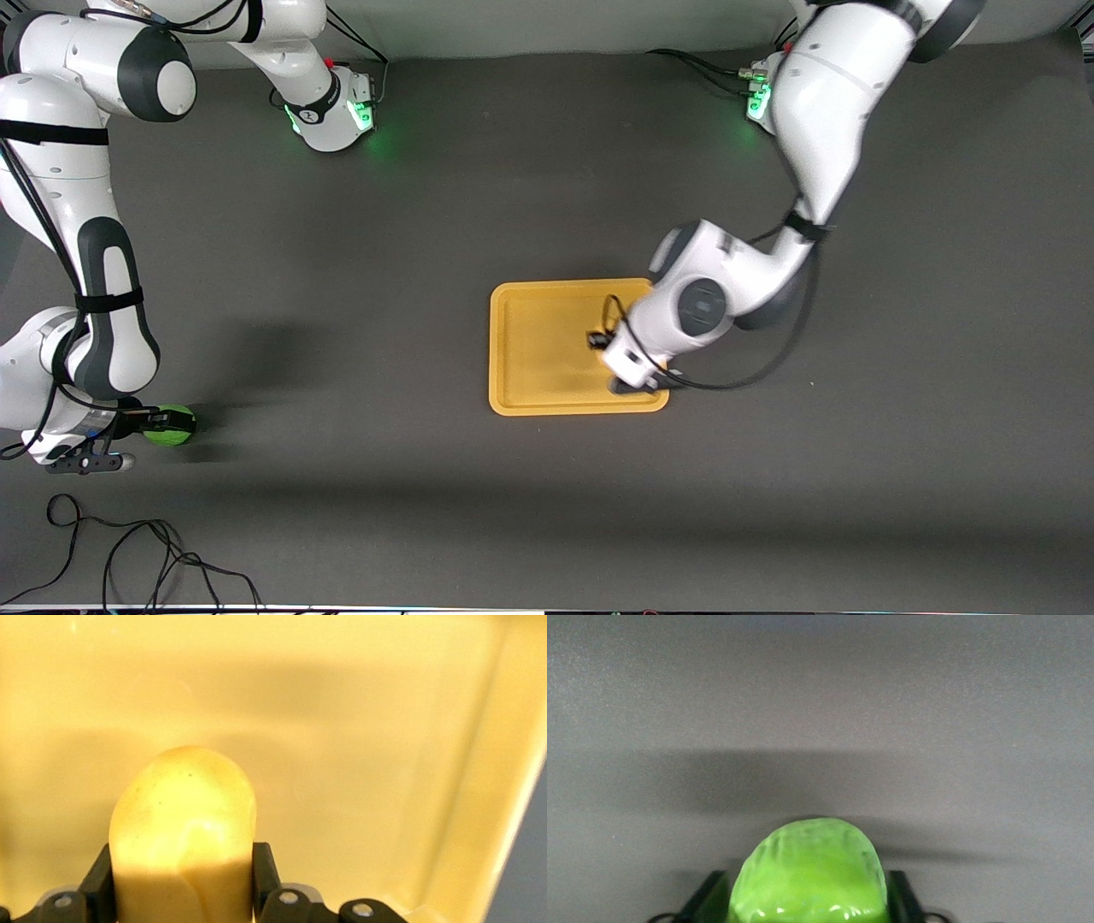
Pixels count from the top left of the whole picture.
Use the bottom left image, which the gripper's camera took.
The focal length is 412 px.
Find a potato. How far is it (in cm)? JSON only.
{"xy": [184, 839], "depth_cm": 12.7}
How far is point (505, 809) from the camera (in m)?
0.27
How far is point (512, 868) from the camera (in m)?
0.31
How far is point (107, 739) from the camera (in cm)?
20.3
